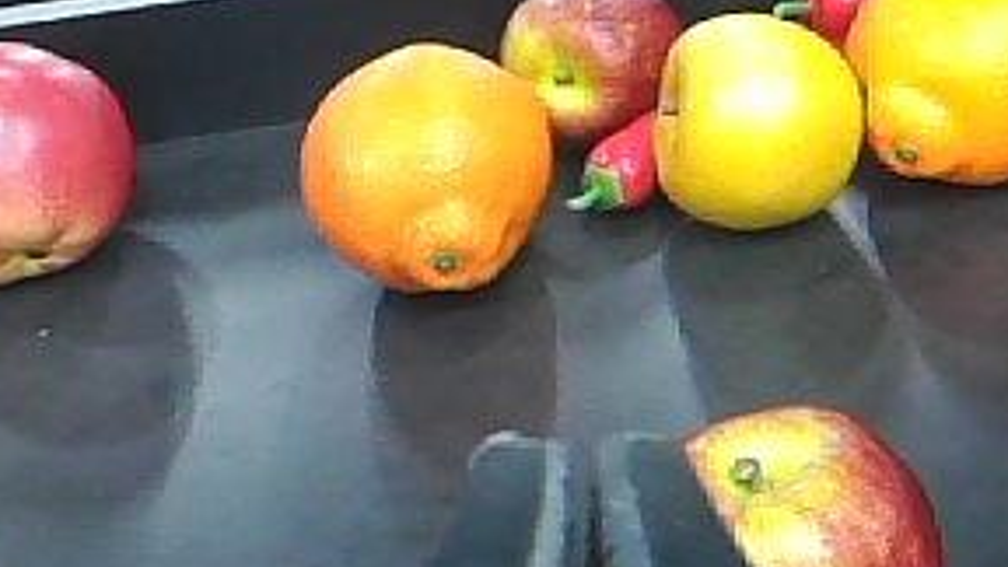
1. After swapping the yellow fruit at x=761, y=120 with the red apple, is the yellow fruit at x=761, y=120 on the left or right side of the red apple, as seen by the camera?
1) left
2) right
1) left
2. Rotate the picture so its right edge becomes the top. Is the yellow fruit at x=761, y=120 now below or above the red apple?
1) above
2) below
1) above
